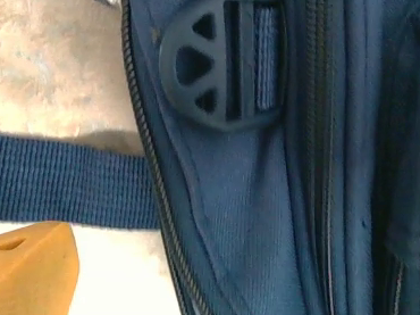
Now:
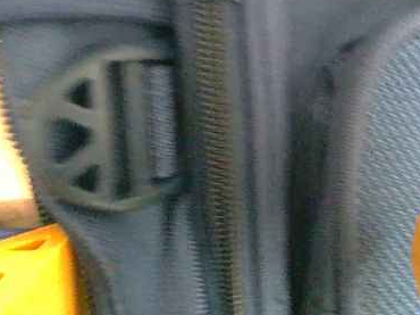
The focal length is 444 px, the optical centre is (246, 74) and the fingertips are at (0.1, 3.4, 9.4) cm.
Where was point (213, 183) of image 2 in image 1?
[311, 116]
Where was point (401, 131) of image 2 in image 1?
out of view
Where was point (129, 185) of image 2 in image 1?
[239, 111]
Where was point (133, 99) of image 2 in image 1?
[245, 35]
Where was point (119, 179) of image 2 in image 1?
[230, 104]
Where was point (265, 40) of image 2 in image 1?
out of view
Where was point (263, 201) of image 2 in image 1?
[356, 136]
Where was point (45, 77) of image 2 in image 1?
[173, 11]
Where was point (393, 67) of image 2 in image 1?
out of view
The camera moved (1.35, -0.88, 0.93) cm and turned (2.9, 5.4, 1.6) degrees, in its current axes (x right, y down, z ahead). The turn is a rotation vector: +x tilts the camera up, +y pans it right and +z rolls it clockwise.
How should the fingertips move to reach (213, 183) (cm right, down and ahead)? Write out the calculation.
Same point in image 1: (311, 116)
Lens distortion: small
With the camera's turn undone = (311, 116) rotated by (-2.9, -5.4, -1.6) degrees = (270, 137)
Parallax in x = 270 - 213 = 57 px
Pixels from centre = 270 - 246 = 24 px
Depth = (focal length × move right - pixels from centre × move ahead) / parallax = (444 × 1.35 - 24 × 0.93) / 57 = (599.4 - 22.32) / 57 = 577.08 / 57 = 10.1 cm
Right of the camera = (x - centre x) × depth / focal length = (213 - 246) × 10.1 / 444 = -0.8 cm
Down from the camera = (y - centre y) × depth / focal length = (183 - 74) × 10.1 / 444 = 2.5 cm
From the fingertips = (right, down, depth) - fingertips = (-0.8, 2.5, 10.1) - (0.1, 3.4, 9.4) = (-0.9, -0.9, 0.7) cm
Would the fingertips close on that exact spot? maybe
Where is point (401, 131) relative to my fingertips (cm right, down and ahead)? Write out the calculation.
Same point in image 1: out of view, so can't triangulate
Depth by eye ≈ 10.3 cm
Right of the camera = (x - centre x) × depth / focal length = (401 - 246) × 10.3 / 444 = 3.6 cm
Down from the camera = (y - centre y) × depth / focal length = (131 - 74) × 10.3 / 444 = 1.3 cm
From the fingertips = (right, down, depth) - fingertips = (3.6, 1.3, 10.3) - (0.1, 3.4, 9.4) = (3.5, -2.1, 0.9) cm
Would the fingertips close on that exact spot? no
